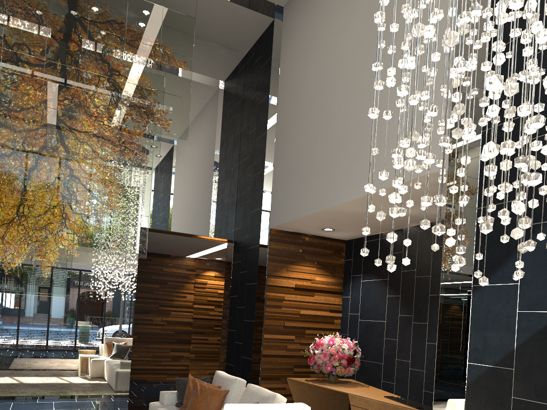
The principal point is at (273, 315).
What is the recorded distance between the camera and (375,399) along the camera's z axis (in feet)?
16.1

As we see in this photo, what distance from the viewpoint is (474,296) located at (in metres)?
3.30

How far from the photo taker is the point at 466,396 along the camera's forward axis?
3.31 m

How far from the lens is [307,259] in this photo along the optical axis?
22.1ft

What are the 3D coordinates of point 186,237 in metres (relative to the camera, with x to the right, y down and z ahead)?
(-1.47, -1.31, 7.75)

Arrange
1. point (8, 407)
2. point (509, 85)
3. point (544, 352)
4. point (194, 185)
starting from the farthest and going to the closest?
point (194, 185), point (8, 407), point (544, 352), point (509, 85)

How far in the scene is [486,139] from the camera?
2.29 m

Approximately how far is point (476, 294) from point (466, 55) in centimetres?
184

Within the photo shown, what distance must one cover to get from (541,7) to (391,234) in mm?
2298

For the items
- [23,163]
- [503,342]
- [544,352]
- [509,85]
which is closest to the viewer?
[509,85]

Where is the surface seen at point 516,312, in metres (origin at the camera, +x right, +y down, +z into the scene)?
(1.58, -0.02, 2.99)

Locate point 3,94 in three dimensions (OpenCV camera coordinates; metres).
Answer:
(-3.17, -2.59, 5.40)

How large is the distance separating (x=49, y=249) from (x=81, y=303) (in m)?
1.21

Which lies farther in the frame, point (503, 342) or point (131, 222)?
point (131, 222)

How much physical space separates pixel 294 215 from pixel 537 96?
10.6ft

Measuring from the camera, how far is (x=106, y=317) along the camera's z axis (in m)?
6.82

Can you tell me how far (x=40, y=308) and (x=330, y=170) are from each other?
4.37 metres

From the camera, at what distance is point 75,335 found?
6.64m

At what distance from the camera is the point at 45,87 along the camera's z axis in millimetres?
5589

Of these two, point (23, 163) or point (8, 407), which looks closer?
point (23, 163)

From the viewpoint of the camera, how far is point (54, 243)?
567 centimetres

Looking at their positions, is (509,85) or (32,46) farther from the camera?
(32,46)

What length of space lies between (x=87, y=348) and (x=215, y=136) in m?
3.92
